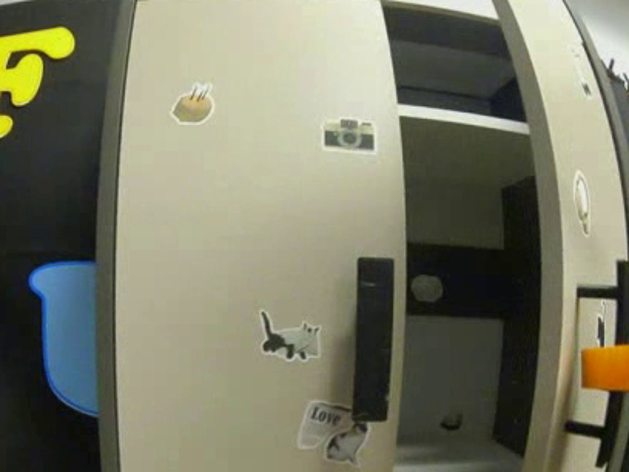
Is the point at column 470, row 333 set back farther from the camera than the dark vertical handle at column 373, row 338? Yep.
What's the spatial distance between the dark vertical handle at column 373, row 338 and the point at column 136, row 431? 23.3 centimetres.
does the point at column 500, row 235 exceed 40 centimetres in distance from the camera Yep.
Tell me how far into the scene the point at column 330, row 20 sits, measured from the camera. 48.2 centimetres.
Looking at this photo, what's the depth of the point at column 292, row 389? 40.6 centimetres.
